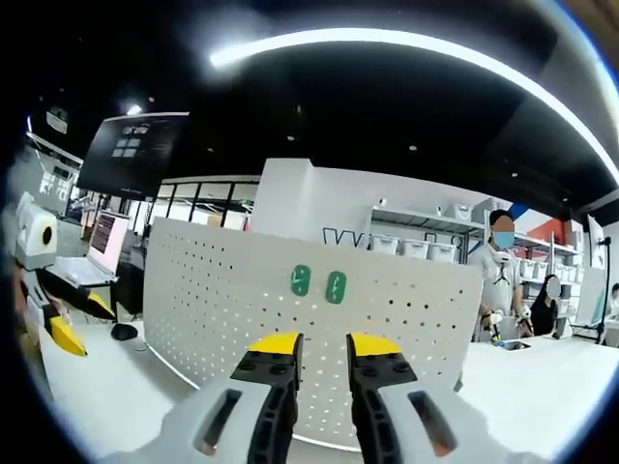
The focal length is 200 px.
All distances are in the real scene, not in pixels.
> How far would I have to move to get from the point at (481, 163) to the point at (433, 188) in a straight line? Tell me briefly.
~88 cm
> Which object has the greater depth, the point at (481, 163) or the point at (174, 204)? Tell me briefly.
The farther one is the point at (174, 204).
> Range to the point at (259, 371)? Tell me briefly.
Roughly 6 cm from the viewpoint.
> Find the difference in distance from the camera, the point at (340, 240) versus the point at (209, 366). Tell me briefly.
The gap is 253 cm.
> How far is the point at (174, 204) to the point at (259, 371)? Tell me briefly.
Roughly 580 cm in a straight line.
> Check whether the distance from the camera to the point at (286, 77) exceeds 100 cm. Answer yes or no.
Yes.
> Camera-to-point at (433, 188) range? Tell me briefly.
The camera is 271 cm from the point at (433, 188).
